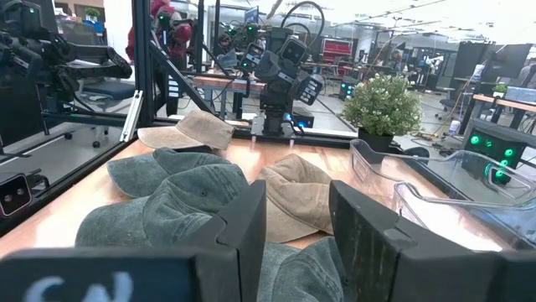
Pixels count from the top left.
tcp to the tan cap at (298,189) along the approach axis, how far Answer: 266 millimetres.
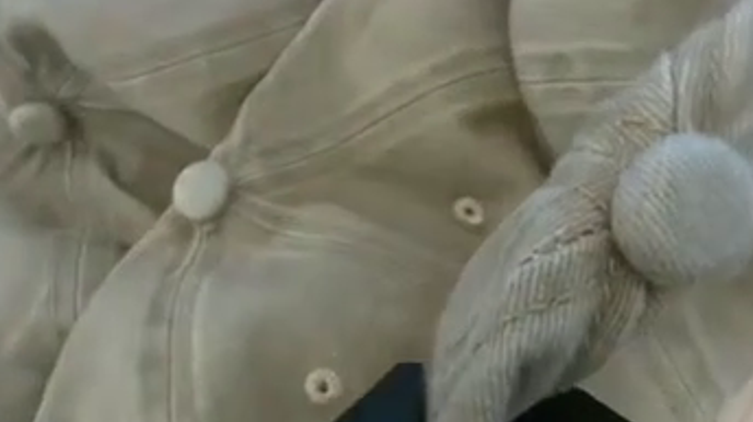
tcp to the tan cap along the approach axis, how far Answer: 77 millimetres.
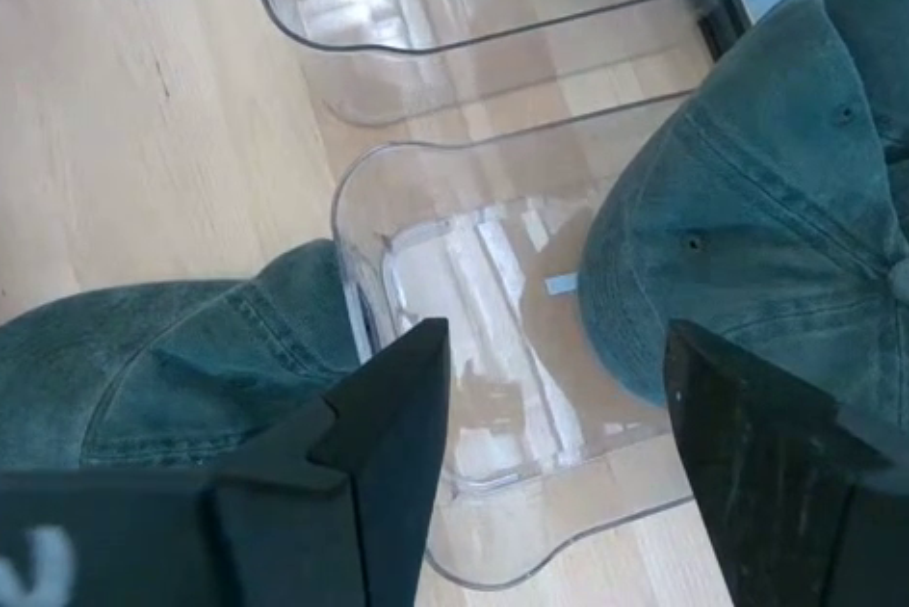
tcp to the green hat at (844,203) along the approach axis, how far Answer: 112 millimetres.
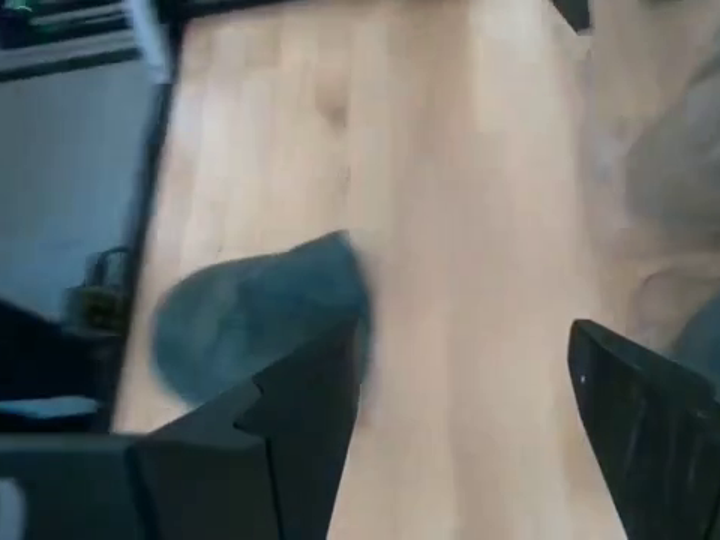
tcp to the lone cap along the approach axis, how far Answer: 305 millimetres.
